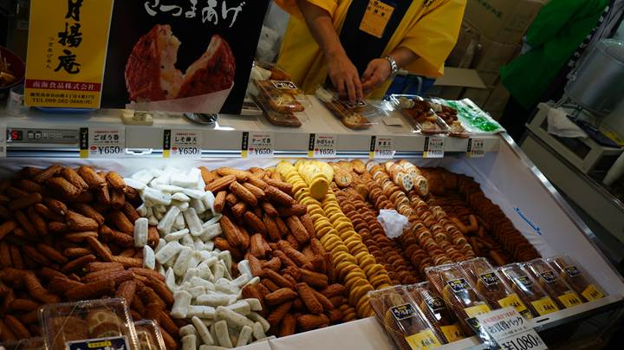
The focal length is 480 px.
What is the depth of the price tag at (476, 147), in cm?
340.8
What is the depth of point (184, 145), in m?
2.180
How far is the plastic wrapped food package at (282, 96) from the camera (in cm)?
261.5
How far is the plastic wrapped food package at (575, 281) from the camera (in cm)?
307.0
